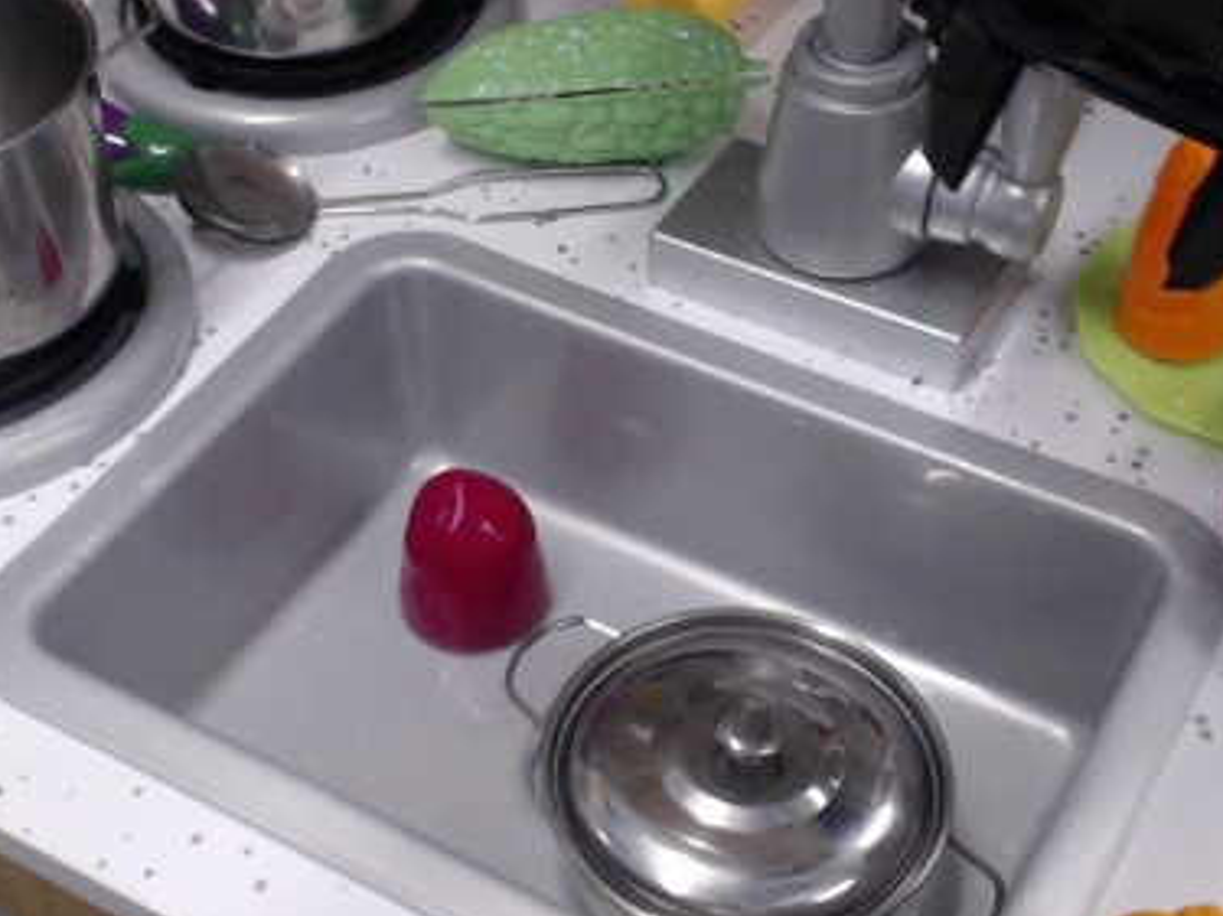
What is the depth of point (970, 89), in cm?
41.8
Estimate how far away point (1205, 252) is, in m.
0.425
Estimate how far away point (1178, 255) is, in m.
0.430
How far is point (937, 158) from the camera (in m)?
0.442
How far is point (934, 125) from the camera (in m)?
0.434
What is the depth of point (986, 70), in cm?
41.1
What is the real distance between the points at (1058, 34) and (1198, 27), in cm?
3.6
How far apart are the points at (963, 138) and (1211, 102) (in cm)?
5.3
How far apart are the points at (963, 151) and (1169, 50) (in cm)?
6.0
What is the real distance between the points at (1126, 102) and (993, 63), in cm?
3.0
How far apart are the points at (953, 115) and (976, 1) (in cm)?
2.9
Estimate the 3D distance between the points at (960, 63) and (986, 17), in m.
0.012
